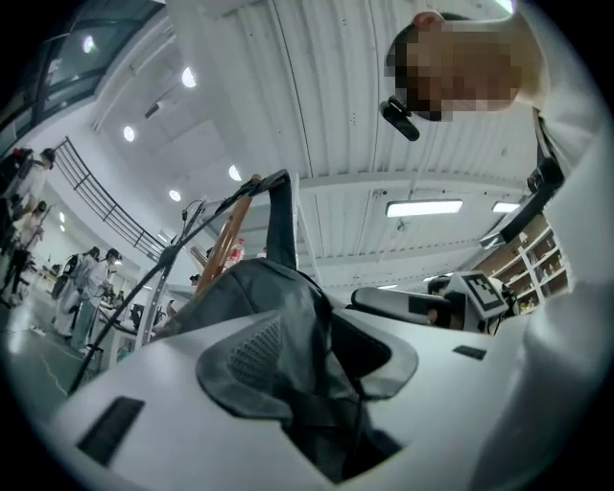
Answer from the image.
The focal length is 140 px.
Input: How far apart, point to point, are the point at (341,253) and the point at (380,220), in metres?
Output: 1.12
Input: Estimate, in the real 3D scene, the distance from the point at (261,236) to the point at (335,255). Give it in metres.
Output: 2.37
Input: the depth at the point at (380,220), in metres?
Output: 2.15
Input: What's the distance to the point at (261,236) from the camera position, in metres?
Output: 0.87
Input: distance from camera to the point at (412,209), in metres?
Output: 1.50
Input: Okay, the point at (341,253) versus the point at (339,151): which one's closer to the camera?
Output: point at (339,151)
